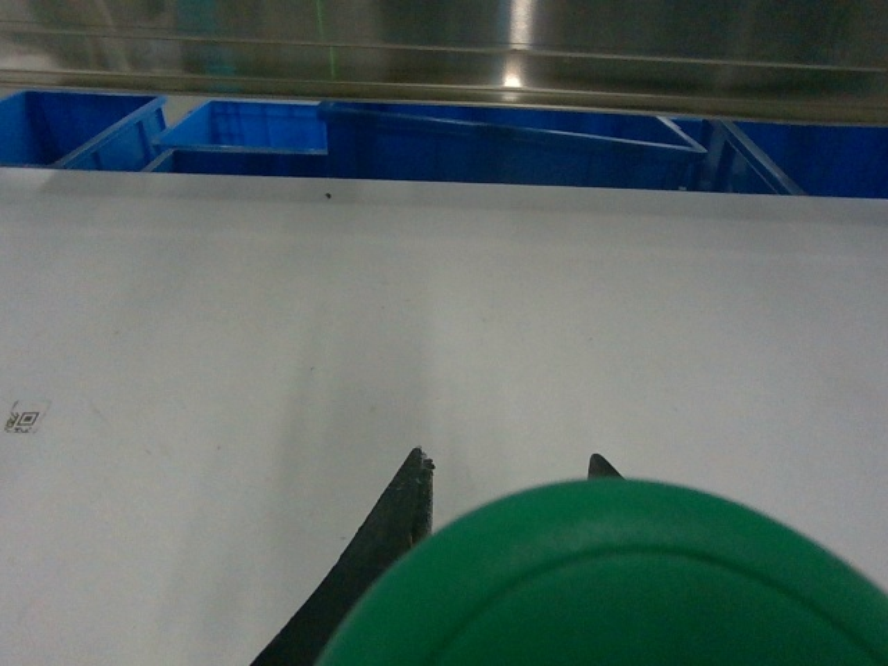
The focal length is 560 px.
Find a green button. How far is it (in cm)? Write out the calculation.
Location: (611, 582)
Edges: (387, 570), (855, 570)
Size in the image = 855 - 387 = 468 px
Physical size ~ 4.9 cm
Distance from the camera = focal length * physical size / size in the image = 560 * 4.9 / 468 = 5.9 cm
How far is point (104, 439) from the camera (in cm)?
27.5
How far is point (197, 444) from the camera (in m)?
0.274
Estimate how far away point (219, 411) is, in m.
0.288
